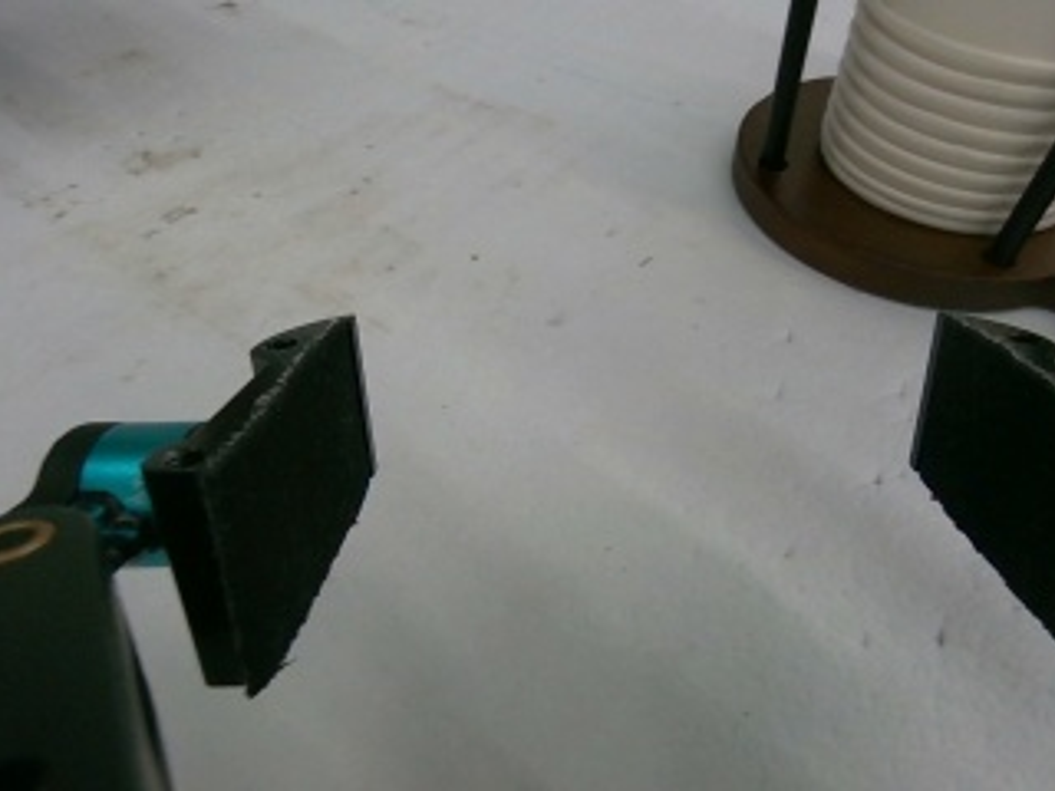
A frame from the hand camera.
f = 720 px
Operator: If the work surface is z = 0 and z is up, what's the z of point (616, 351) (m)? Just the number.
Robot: 0.000
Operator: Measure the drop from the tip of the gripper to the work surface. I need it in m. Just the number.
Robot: 0.028
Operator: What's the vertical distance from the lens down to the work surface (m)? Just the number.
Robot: 0.119
